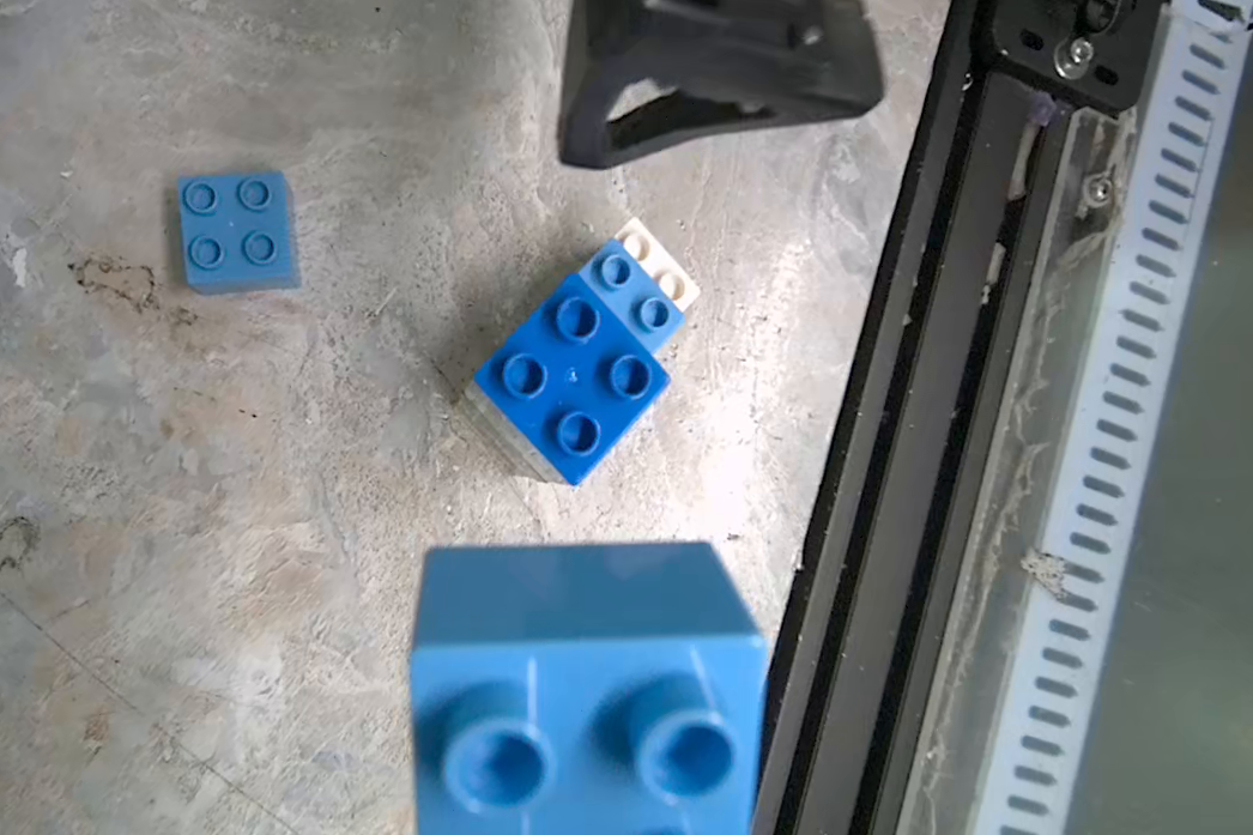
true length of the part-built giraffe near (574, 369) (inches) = 3.5
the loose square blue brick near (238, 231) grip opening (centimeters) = 3.5
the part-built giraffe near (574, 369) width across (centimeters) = 4.8
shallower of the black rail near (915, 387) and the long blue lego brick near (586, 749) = long blue lego brick
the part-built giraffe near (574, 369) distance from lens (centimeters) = 26.3
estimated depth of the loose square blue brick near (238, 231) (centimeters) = 25.3
